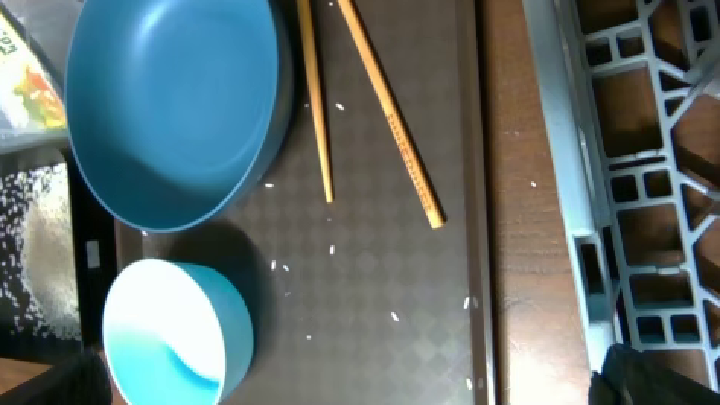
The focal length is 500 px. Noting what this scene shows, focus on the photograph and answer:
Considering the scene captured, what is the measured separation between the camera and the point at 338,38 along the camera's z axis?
0.313 meters

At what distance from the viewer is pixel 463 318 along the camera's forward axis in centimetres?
28.4

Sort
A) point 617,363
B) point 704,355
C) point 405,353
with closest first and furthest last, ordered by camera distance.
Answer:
point 617,363 < point 704,355 < point 405,353

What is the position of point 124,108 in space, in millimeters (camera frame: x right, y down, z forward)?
(-185, -74, 382)

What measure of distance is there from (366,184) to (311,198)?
1.63 inches

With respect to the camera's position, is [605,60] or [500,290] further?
[500,290]

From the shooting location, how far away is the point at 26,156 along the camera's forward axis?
1.543 ft

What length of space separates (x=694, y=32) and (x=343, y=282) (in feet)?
0.739

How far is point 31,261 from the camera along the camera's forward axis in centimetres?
47.4

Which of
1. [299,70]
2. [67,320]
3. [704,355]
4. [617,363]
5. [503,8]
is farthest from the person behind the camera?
[67,320]

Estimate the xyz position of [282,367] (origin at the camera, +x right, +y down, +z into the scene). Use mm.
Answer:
(-54, 116, 343)

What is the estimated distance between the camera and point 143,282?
0.353m

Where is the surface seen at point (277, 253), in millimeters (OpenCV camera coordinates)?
(-57, 35, 341)

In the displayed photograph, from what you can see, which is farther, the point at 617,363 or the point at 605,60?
the point at 605,60

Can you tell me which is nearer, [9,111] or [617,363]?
[617,363]

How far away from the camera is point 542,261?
10.46 inches

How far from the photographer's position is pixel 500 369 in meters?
0.277

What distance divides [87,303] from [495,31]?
14.23 inches

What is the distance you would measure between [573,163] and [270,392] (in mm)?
270

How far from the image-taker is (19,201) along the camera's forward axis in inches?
18.88

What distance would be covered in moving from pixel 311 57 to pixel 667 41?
195mm

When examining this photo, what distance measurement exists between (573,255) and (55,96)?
38.8 cm

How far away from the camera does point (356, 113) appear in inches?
12.19
